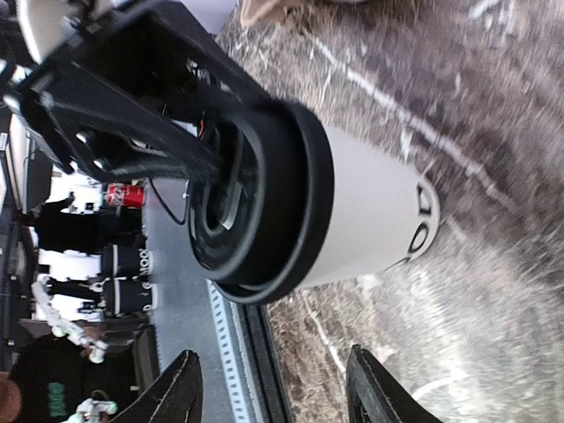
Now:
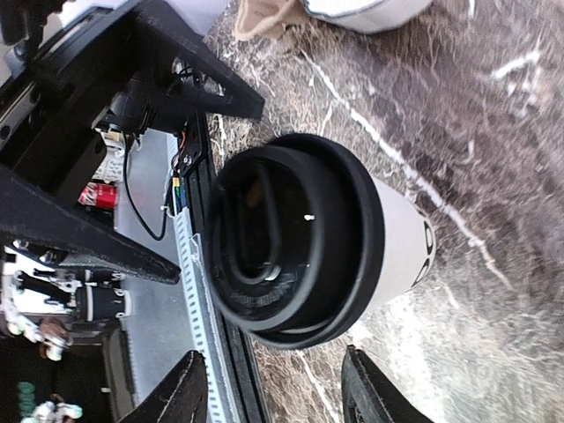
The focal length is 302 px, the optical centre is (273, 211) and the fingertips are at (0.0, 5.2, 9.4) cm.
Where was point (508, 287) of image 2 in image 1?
[512, 211]
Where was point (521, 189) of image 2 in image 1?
[510, 111]
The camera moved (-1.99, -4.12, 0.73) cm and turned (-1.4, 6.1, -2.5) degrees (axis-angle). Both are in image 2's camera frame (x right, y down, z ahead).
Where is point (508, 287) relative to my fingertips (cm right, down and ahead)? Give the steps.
In image 1: (512, 211)
Lens distortion: too large to triangulate
Depth by eye ≈ 13.3 cm
Right of the camera ≈ 13.4 cm
Down from the camera ≈ 4.3 cm
From the fingertips = (right, down, depth) − fingertips = (13.4, 4.3, 13.3) − (0.0, 5.2, 9.4) = (13.4, -0.9, 3.9) cm
Between the fingers? no
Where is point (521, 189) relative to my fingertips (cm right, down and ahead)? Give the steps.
In image 1: (510, 111)
Lens distortion: too large to triangulate
Depth by eye ≈ 13.3 cm
Right of the camera ≈ 14.2 cm
Down from the camera ≈ -1.3 cm
From the fingertips = (right, down, depth) − fingertips = (14.2, -1.3, 13.3) − (0.0, 5.2, 9.4) = (14.2, -6.5, 3.9) cm
Between the fingers? no
